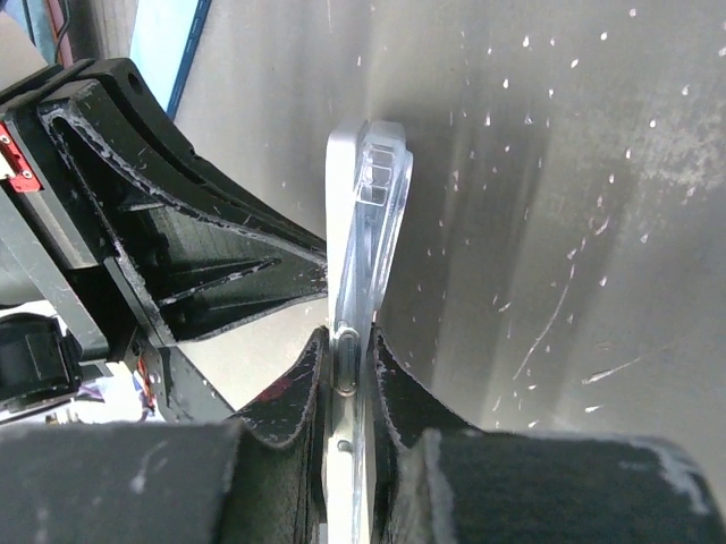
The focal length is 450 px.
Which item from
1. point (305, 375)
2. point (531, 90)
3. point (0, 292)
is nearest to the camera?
point (305, 375)

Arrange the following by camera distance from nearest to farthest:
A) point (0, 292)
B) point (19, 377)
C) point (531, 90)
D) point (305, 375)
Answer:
point (305, 375), point (531, 90), point (0, 292), point (19, 377)

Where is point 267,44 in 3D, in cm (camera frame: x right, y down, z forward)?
(-4.7, -11.3, 21.6)

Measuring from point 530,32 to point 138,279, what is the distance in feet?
0.49

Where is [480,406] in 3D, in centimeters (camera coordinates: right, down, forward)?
(4.4, 4.9, 16.5)

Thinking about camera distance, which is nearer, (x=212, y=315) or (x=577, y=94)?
(x=577, y=94)

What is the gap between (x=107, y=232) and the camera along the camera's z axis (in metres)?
0.15

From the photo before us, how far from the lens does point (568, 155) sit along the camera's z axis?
123 mm

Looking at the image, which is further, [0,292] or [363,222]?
[0,292]

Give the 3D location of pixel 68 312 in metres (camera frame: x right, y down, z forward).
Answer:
(-0.102, 0.013, 0.152)

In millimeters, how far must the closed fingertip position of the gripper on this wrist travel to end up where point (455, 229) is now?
52

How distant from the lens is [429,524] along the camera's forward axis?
29 mm

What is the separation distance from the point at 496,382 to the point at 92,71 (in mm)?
172

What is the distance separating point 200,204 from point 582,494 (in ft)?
0.49

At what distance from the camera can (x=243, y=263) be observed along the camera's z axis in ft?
0.58

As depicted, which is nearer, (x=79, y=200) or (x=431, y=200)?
(x=79, y=200)

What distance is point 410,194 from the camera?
0.17 m

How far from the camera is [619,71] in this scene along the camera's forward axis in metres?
0.11

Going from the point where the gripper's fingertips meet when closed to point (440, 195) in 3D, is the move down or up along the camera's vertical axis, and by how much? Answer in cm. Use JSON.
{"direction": "up", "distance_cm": 4.9}

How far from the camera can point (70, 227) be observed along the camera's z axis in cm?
13.4

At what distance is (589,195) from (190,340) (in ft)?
0.51

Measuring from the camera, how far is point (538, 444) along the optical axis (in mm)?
33

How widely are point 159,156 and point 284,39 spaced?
0.09 m

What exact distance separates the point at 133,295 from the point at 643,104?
16.9cm

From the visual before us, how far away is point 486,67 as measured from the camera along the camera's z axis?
0.14 meters

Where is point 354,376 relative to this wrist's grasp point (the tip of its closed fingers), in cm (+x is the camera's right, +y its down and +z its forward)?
(0.2, 0.3, -4.9)

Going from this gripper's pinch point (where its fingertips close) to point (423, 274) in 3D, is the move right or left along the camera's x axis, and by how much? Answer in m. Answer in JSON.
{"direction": "right", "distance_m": 0.027}
